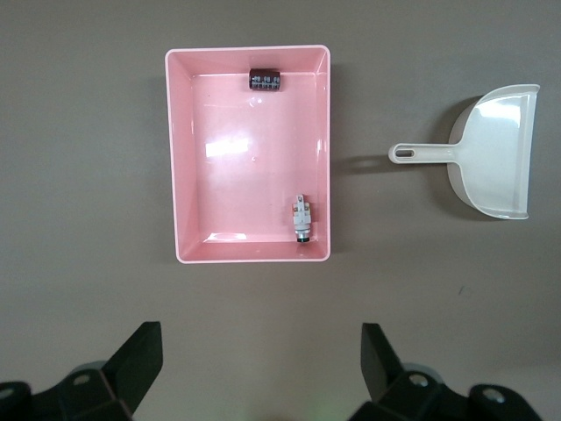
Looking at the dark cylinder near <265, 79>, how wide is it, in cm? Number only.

3.5

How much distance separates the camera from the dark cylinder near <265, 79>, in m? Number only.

0.570

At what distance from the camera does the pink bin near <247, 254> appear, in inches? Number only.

21.8

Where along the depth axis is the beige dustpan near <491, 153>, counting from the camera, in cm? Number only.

60.7

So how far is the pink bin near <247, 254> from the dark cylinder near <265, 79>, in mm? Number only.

295

